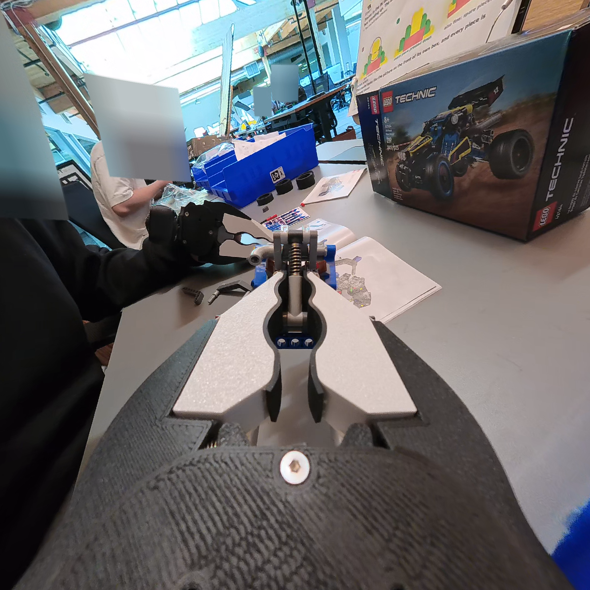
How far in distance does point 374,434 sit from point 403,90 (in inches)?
13.20

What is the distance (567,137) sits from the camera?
17.6cm

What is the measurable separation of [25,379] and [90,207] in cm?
143.4

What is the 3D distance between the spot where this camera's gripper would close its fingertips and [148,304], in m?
0.359

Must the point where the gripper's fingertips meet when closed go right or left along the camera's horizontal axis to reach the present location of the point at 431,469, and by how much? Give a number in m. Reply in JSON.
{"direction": "right", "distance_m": 0.027}

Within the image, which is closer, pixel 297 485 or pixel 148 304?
pixel 297 485

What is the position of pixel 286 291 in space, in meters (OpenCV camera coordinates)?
(-0.004, -0.002, 0.127)

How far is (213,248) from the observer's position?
36.9cm

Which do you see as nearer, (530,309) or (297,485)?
(297,485)

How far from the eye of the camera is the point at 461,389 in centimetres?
15.4

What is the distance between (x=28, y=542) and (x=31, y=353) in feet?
0.520

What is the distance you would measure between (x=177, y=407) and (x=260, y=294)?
5.6 cm

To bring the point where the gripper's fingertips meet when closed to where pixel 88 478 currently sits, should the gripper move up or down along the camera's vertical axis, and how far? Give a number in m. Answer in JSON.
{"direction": "down", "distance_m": 0.052}

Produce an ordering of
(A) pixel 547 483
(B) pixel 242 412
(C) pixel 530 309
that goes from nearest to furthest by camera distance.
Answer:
(B) pixel 242 412, (A) pixel 547 483, (C) pixel 530 309

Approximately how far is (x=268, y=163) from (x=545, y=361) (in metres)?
0.662

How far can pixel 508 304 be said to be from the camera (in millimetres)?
185

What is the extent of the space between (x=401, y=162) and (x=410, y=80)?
0.084 meters

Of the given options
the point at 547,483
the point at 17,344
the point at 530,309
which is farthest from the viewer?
the point at 17,344

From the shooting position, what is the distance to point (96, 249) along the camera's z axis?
441mm

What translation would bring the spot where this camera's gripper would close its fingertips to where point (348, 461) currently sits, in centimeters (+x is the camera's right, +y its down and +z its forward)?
(1.1, 4.8, -10.2)

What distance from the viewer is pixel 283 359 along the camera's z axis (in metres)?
0.222

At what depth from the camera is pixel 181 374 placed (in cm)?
7.3

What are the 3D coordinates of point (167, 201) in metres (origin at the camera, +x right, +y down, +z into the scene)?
(-0.615, -0.452, 1.194)

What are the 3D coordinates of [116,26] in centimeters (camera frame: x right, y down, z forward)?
(-312.5, -468.8, 432.8)

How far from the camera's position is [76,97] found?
381.0cm

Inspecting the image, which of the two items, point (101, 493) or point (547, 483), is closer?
point (101, 493)

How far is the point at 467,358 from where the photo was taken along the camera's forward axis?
0.166m
